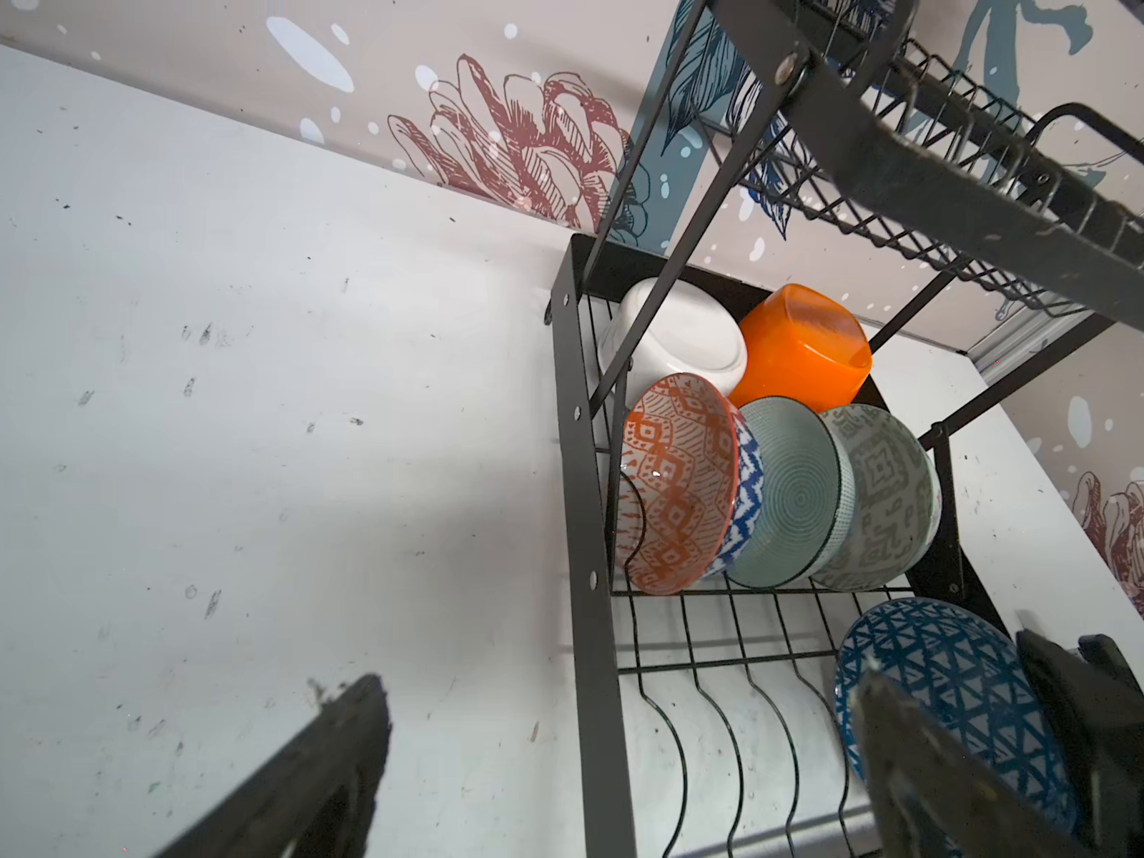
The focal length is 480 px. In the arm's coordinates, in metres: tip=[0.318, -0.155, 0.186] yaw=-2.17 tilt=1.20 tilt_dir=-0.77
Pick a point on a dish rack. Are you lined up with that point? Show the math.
Dish rack: pixel (861, 135)
Spot straight below the gripper: (460, 787)
Error right in the image ≈ 0.041 m
Error up in the image ≈ 0.115 m
Image right, in the arm's axes = (cos(yaw), sin(yaw)) = (cos(-2.17), sin(-2.17)) = (-0.564, -0.826)
Image up, in the arm's axes = (-sin(yaw), cos(yaw)) = (0.826, -0.564)
Move = error right · image right + error up · image up = 0.041 · (-0.564, -0.826) + 0.115 · (0.826, -0.564) = (0.072, -0.099) m
Goal = tip + move = (0.318, -0.155) + (0.072, -0.099) = (0.390, -0.254) m
Length of the move = √(0.072² + (-0.099)²) = 0.122 m
Lined up (within 0.02 m)? 0.122 ≥ 0.02, so no
